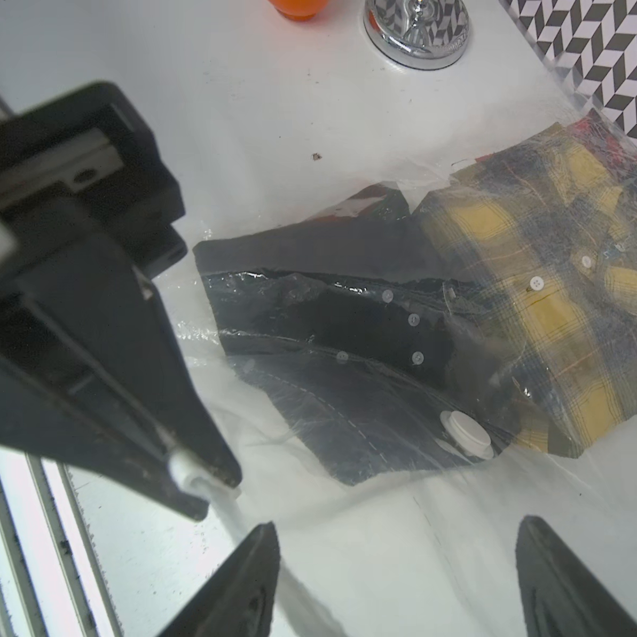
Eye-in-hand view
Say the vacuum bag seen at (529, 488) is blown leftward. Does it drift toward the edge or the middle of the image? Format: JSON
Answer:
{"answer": "the middle"}
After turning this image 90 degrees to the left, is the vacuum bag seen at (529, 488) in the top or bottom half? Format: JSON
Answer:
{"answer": "top"}
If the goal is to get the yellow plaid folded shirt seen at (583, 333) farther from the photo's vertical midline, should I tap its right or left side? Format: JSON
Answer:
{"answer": "left"}
